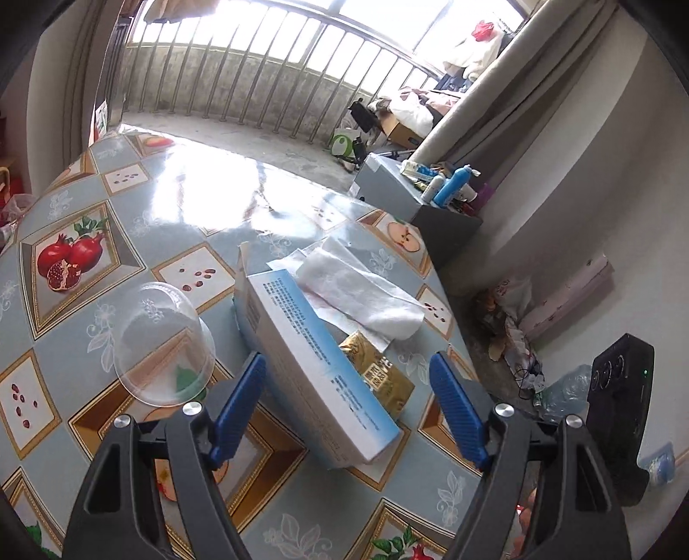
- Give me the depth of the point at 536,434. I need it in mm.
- The point at 536,434 is at a depth of 60 mm.
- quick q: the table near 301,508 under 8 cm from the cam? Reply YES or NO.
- NO
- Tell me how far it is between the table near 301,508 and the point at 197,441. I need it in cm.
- Taking depth into account, the table near 301,508 and the point at 197,441 are 13.3 cm apart.
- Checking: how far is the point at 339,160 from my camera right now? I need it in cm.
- The point at 339,160 appears at a camera distance of 185.4 cm.
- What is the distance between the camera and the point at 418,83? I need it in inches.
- The camera is separated from the point at 418,83 by 61.9 in.
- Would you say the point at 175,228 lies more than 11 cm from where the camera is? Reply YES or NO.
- YES
